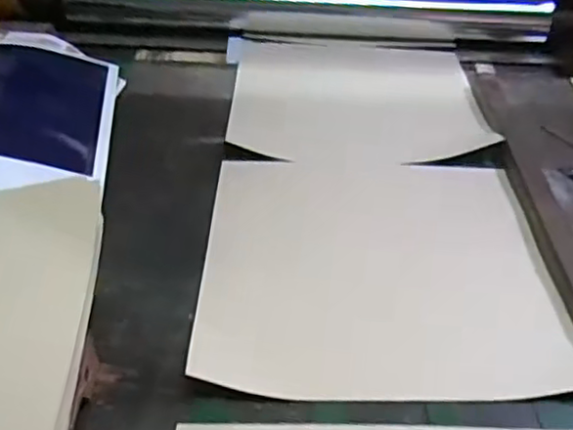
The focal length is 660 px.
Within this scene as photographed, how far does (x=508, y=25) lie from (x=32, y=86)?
3.089 feet

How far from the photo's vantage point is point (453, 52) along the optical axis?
4.597 feet

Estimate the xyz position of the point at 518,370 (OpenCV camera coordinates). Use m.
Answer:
(0.259, 0.174, 0.713)

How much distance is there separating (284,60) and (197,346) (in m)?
0.778

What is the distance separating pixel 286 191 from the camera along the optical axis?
1017mm

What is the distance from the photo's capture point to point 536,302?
781 mm

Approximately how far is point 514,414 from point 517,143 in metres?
0.505

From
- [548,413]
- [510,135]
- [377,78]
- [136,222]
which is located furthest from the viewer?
[377,78]

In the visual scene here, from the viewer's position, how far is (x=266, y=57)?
134.9 cm

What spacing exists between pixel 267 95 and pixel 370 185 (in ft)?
0.962

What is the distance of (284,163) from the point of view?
1.073 meters

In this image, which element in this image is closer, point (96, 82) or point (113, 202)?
point (113, 202)

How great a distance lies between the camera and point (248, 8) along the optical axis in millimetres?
1476

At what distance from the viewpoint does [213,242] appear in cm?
88.6

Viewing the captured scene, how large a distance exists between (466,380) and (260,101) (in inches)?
26.05

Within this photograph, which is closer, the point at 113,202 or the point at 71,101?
the point at 113,202

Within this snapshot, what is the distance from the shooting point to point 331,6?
58.48 inches

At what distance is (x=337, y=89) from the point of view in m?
1.267

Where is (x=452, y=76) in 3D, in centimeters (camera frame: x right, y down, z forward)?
(33.0, -27.5, 129.9)

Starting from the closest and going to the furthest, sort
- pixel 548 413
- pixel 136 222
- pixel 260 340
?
pixel 548 413, pixel 260 340, pixel 136 222

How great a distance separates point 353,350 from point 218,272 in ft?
0.653

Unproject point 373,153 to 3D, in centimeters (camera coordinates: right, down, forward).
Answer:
(14.7, -10.3, 111.3)

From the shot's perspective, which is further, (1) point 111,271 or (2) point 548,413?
(1) point 111,271
